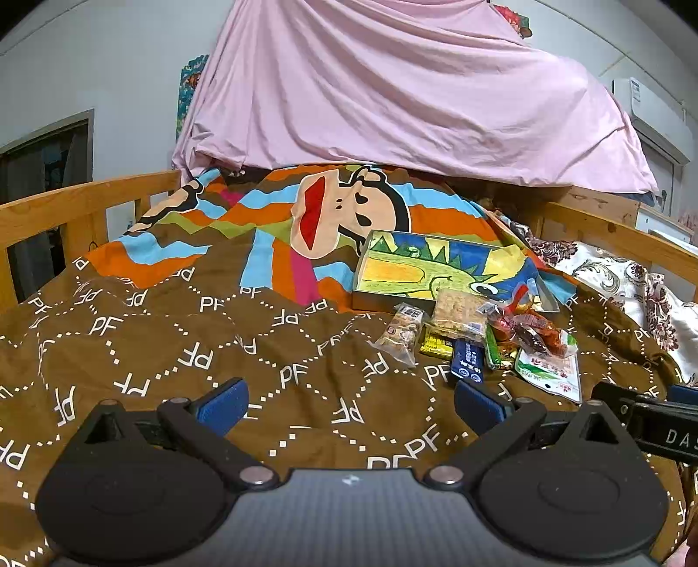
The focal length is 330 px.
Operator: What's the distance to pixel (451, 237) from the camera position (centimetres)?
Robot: Maybe 72 cm.
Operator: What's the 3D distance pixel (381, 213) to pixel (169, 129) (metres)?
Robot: It comes to 0.97 m.
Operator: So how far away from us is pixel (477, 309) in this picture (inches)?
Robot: Depth: 17 in.
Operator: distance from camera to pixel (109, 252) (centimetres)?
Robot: I'd say 39 cm.
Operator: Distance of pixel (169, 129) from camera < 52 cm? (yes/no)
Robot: no
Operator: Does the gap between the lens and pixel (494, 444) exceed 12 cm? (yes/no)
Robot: no
